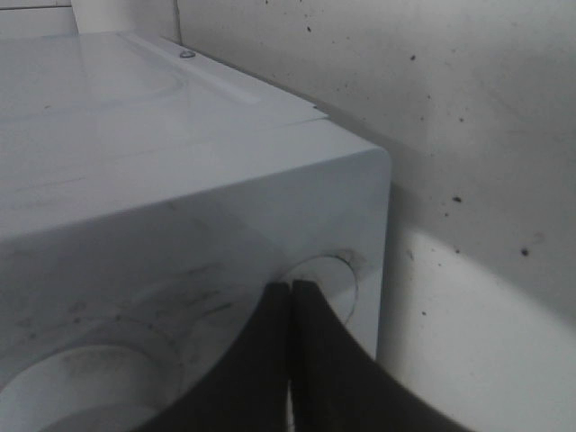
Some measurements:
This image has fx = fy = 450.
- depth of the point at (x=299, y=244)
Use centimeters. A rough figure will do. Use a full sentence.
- Looking through the camera, the point at (x=299, y=244) is about 12 centimeters away.
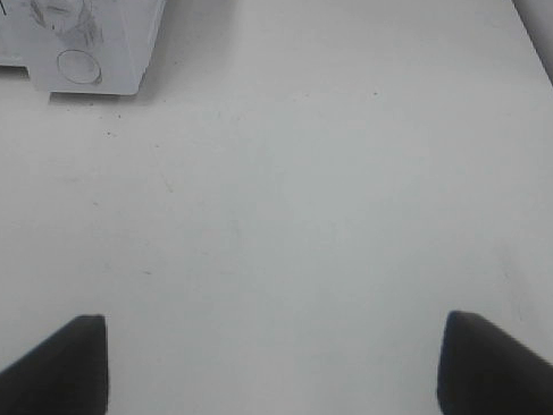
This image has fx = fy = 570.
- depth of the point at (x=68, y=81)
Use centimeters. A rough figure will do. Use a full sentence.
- Looking through the camera, the point at (x=68, y=81) is about 50 centimeters away.
